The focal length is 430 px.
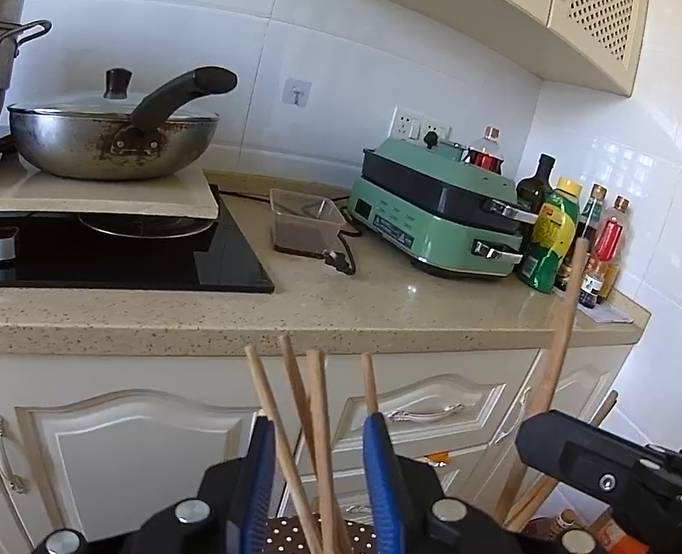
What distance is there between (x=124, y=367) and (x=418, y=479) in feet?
1.250

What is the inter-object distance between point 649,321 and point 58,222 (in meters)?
1.183

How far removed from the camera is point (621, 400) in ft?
2.822

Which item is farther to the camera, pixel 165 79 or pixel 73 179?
pixel 165 79

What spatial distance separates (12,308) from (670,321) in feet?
3.820

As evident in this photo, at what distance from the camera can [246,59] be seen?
81.8cm

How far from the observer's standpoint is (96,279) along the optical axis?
0.421 m

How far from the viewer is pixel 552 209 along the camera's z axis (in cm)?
79.3

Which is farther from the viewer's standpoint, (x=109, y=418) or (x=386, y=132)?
(x=386, y=132)

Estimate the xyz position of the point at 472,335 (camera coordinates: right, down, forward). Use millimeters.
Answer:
(178, 76, 563)

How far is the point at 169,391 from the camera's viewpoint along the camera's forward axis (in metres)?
0.423

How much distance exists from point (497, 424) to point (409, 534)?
2.415 ft

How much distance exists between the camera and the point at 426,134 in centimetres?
105.1

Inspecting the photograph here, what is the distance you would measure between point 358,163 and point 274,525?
2.836 ft

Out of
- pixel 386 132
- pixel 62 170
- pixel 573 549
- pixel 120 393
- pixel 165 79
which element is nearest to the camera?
pixel 573 549

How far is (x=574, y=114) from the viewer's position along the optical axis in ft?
3.353

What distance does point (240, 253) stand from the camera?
0.576 metres

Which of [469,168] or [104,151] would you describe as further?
[469,168]

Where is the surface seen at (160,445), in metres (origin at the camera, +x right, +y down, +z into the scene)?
(-0.214, 0.197, 0.452)

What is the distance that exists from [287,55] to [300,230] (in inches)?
18.78

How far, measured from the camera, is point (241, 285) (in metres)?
0.490

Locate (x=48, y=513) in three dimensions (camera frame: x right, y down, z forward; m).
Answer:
(-0.399, 0.314, 0.423)

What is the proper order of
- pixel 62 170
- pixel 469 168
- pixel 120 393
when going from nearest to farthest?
pixel 120 393 → pixel 62 170 → pixel 469 168
